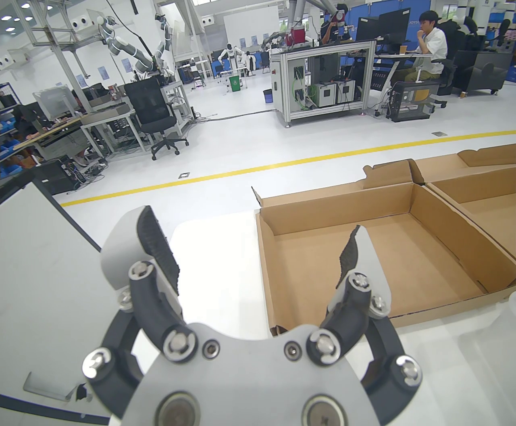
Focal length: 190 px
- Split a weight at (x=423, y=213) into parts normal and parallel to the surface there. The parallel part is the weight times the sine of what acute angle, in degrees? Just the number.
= 88
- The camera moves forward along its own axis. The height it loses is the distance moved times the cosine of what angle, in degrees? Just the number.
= 50
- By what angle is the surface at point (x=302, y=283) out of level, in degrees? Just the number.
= 3
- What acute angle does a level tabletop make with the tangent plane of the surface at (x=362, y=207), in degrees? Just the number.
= 71
